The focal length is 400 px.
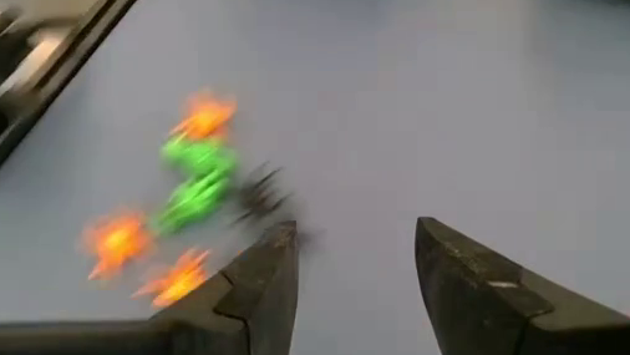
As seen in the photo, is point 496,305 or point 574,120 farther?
point 574,120

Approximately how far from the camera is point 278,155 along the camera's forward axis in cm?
21.8

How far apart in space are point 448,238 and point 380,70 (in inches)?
6.96

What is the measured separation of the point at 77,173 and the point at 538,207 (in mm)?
240

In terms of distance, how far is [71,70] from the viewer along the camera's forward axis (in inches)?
9.47

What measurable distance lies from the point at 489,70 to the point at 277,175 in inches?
5.88

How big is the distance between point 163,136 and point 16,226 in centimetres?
8.2

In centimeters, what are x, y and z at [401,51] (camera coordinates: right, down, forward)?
(5.5, -8.0, 25.5)

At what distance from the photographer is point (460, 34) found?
0.264 metres

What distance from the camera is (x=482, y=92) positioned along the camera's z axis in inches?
9.51

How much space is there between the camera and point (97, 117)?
0.742ft

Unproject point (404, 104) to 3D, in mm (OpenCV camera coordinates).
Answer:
(52, -43, 236)

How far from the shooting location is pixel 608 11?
27.7 centimetres

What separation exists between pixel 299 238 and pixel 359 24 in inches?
5.97

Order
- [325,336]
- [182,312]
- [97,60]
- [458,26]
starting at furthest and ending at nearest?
[458,26] → [97,60] → [325,336] → [182,312]

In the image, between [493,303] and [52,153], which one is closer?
[493,303]

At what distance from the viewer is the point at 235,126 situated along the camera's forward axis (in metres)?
0.226

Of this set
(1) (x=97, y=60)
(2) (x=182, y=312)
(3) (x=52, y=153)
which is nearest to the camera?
(2) (x=182, y=312)

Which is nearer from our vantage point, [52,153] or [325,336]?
[325,336]

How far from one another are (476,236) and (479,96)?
0.089 meters

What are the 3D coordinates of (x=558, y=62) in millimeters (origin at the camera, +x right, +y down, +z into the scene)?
(155, -73, 254)

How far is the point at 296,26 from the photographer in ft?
0.863

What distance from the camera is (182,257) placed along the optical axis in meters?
0.191
